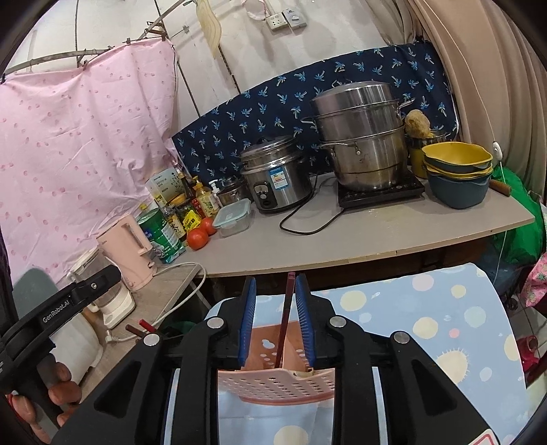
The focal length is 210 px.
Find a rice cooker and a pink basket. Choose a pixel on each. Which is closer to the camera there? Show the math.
Rice cooker: pixel (276, 173), depth ≈ 72.4 cm
Pink basket: pixel (293, 383), depth ≈ 20.9 cm
Compare the depths: 20.9 < 72.4
Closer to the camera: pink basket
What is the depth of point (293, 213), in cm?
76.0
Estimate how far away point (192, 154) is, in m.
1.10
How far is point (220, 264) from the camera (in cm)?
64.1
